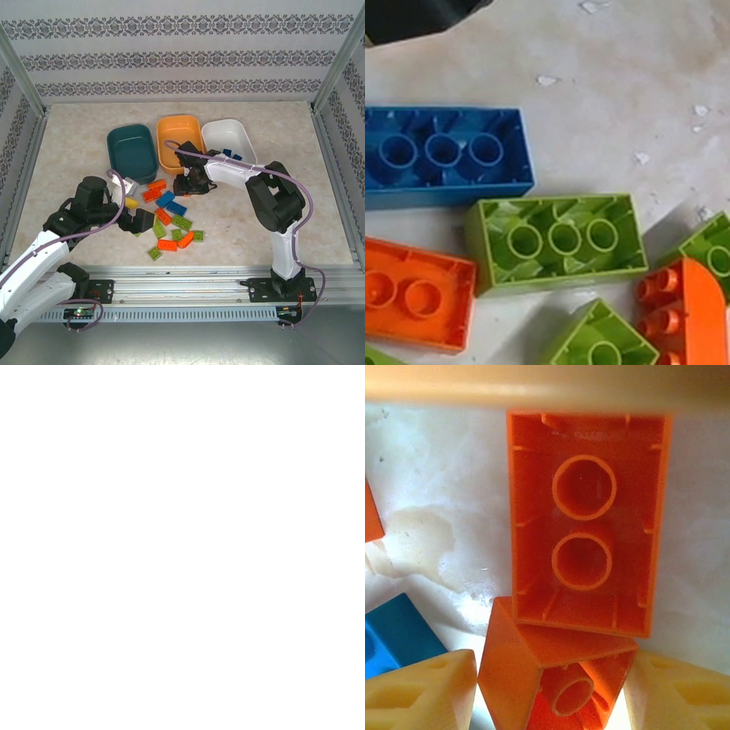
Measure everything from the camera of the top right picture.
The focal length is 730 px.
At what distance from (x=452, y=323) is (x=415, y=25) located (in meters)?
0.099

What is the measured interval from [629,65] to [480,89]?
7.8cm

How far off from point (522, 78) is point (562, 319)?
104 millimetres

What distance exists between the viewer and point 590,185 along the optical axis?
1.006 feet

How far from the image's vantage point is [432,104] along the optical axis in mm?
290

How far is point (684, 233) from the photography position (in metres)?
0.318

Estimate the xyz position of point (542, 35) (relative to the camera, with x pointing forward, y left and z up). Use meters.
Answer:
(0.326, 0.002, 0.066)

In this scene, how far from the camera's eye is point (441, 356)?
25.5 centimetres

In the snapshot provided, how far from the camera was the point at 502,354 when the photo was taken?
0.263 m

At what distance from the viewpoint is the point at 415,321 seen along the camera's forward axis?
9.69 inches

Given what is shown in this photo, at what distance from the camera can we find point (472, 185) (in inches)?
10.65

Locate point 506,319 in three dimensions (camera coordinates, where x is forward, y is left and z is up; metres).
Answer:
(0.269, 0.015, -0.050)

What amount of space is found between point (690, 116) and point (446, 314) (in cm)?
15.8

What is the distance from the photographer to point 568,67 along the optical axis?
1.068 ft

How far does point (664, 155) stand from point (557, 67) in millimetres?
63

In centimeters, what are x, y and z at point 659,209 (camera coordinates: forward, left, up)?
(31.7, -4.9, -1.2)

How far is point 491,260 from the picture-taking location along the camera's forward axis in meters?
0.249

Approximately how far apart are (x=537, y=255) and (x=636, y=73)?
0.122 m
